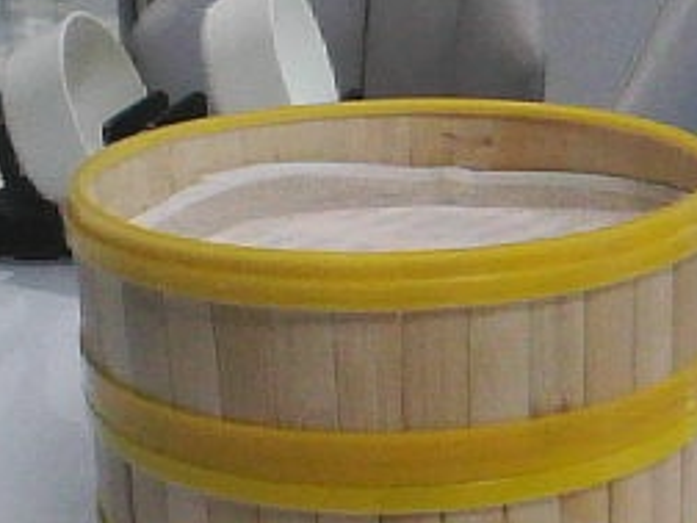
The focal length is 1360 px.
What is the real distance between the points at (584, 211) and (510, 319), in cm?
17.6
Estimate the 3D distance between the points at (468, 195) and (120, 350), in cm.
19.7
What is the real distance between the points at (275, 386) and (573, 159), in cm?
21.2
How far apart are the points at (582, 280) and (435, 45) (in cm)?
122.5
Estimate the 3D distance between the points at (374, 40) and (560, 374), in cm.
128.5
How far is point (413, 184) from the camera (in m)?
0.558
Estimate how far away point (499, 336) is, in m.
0.369
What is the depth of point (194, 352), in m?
0.378
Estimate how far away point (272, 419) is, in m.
0.376
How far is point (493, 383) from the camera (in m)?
0.374
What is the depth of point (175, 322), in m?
0.378
